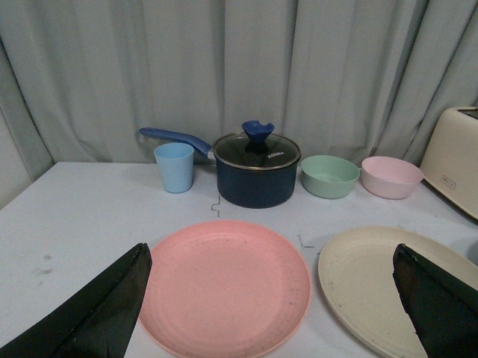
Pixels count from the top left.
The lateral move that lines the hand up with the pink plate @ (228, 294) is 2.3 centimeters left.
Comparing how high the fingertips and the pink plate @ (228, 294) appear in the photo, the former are higher.
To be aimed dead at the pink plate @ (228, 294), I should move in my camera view down.
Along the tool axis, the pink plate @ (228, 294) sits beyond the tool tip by 19.0 centimeters.
